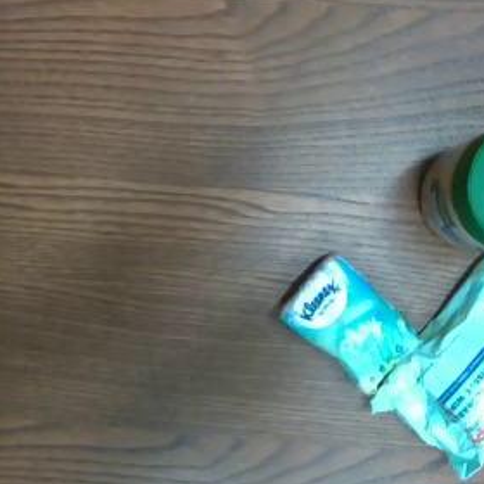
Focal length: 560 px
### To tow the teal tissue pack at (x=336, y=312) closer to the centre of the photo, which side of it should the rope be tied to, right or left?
left

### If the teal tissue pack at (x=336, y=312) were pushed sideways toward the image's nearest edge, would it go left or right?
right

